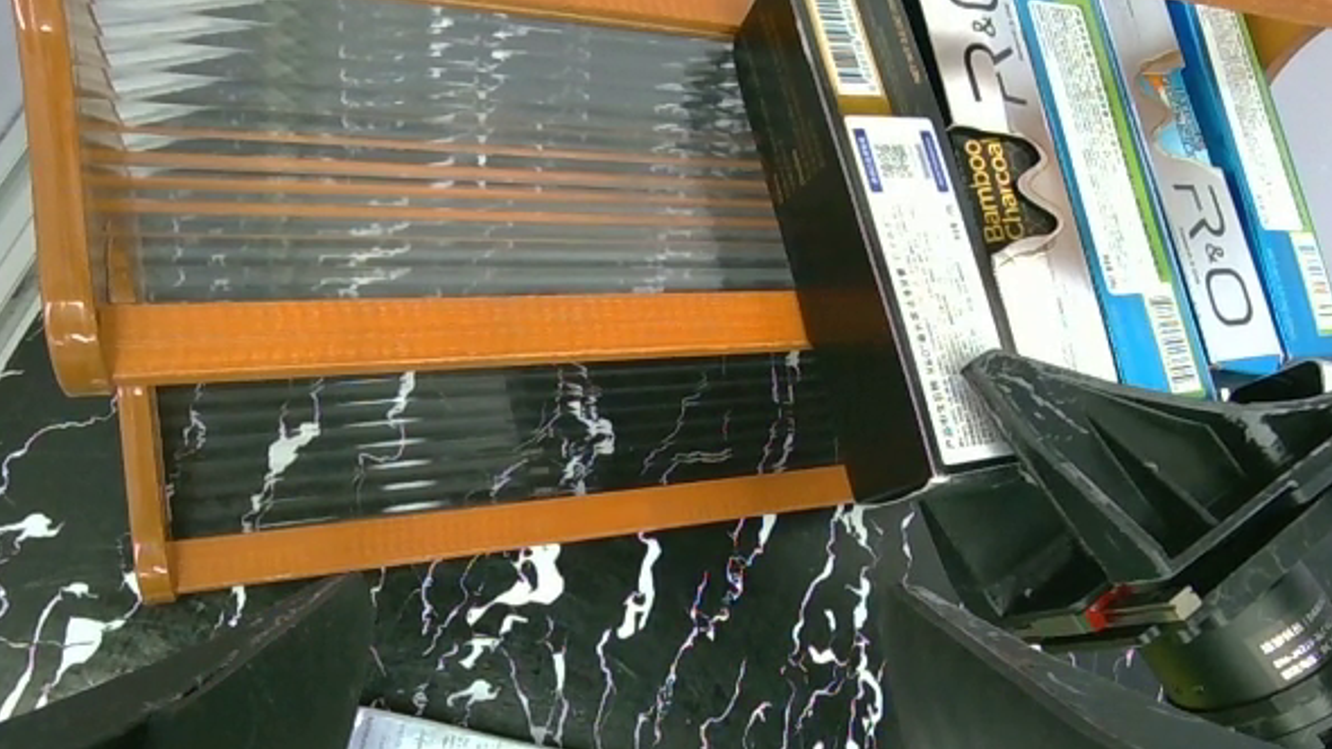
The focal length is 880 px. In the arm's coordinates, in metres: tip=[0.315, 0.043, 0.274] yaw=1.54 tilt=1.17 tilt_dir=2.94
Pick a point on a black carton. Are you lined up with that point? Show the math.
Black carton: pixel (881, 240)
Spot straight below the gripper: (403, 682)
Gap right in the image ~ 0.110 m
Gap up in the image ~ 0.132 m
Image right, in the arm's axes = (cos(yaw), sin(yaw)) = (cos(1.54), sin(1.54)) = (0.031, 1.000)
Image up, in the arm's axes = (-sin(yaw), cos(yaw)) = (-1.000, 0.031)
Move = gap right * image right + gap up * image up = 0.110 * (0.031, 1.000) + 0.132 * (-1.000, 0.031) = (-0.129, 0.114) m
Goal = tip + move = (0.315, 0.043) + (-0.129, 0.114) = (0.186, 0.157) m
Length of the move = sqrt((-0.129)**2 + 0.114**2) = 0.172 m
Lined up (within 0.02 m)? 0.172 >= 0.02, so no
